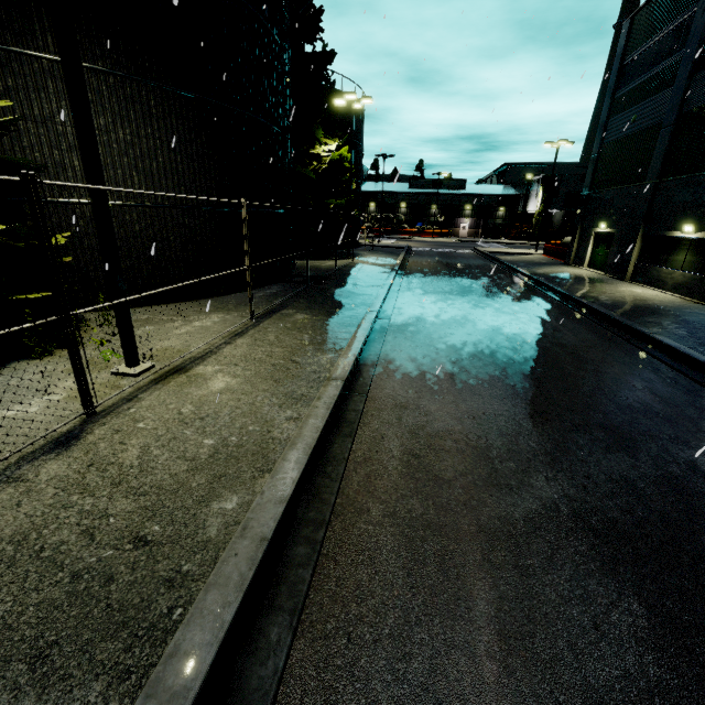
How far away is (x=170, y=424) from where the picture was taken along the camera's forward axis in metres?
5.22

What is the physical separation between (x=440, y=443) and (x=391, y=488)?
1206mm

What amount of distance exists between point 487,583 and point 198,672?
2.31m

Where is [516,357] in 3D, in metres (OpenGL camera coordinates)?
(3.85, -0.12, -8.29)

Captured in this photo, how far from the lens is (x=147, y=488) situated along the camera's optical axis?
4.21 metres

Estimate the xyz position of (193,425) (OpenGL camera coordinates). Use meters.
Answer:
(-2.39, -1.10, -5.30)

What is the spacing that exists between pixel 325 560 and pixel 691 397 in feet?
24.7

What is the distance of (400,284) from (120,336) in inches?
491

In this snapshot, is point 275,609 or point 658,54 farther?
point 658,54

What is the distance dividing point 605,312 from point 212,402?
12.4m

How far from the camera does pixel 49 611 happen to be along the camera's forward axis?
2.92 meters

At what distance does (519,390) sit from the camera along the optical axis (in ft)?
21.8

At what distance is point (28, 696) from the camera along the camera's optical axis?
2.41 metres

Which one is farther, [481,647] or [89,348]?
[89,348]

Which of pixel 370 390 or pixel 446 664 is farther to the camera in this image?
pixel 370 390

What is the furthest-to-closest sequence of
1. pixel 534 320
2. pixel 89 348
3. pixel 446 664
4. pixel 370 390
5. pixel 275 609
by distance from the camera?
pixel 534 320
pixel 89 348
pixel 370 390
pixel 275 609
pixel 446 664

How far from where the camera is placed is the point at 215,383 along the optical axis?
6410 mm

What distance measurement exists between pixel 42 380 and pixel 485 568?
731 cm

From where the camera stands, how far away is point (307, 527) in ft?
11.4

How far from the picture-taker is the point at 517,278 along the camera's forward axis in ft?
67.1

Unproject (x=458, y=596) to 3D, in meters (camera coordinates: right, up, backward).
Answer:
(0.89, -2.05, -2.96)

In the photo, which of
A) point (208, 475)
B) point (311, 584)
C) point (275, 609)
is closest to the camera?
point (275, 609)

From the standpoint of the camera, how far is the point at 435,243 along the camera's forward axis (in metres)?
47.8
